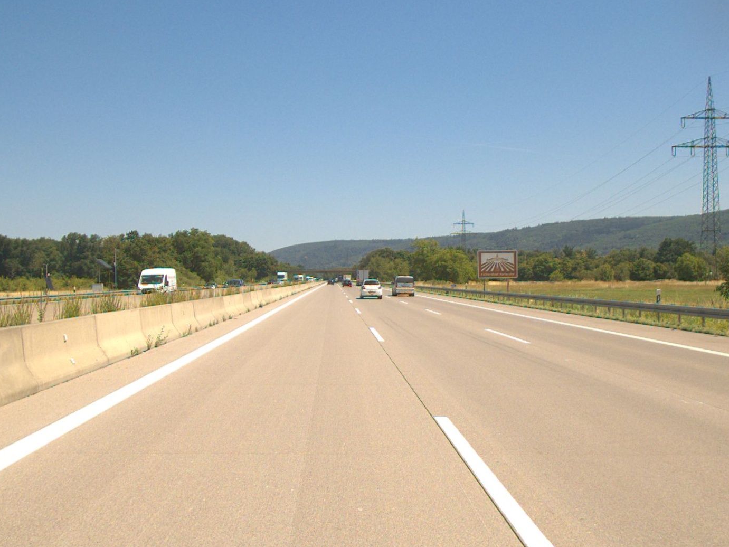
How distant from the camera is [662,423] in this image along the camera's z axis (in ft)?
30.6

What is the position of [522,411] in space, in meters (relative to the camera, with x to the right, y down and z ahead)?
(1.93, 1.61, 10.39)

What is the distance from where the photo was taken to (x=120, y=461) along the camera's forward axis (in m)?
7.23

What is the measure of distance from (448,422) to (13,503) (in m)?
4.79

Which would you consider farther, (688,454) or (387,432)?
(387,432)

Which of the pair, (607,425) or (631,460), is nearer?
(631,460)

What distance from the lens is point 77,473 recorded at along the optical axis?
22.0 ft

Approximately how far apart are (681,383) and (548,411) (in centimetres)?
405

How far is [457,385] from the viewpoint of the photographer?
41.4ft

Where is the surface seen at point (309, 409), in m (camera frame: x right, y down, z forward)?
(-0.66, 1.55, 10.20)

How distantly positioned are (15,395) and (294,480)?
540cm

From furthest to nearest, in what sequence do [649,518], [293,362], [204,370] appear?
[293,362] > [204,370] > [649,518]

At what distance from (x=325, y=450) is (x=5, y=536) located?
10.2ft

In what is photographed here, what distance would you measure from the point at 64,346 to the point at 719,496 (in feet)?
32.3

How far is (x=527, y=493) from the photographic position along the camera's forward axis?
618 centimetres

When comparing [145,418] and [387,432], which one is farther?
[145,418]

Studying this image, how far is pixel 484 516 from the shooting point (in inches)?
224

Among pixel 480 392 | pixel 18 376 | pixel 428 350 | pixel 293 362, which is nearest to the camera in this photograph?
pixel 18 376

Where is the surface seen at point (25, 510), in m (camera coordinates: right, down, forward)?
(-2.22, 1.48, 5.64)

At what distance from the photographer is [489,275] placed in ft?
253

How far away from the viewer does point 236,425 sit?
29.7 ft

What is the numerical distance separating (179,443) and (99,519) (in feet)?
8.23

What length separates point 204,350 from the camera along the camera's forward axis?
18.3 metres
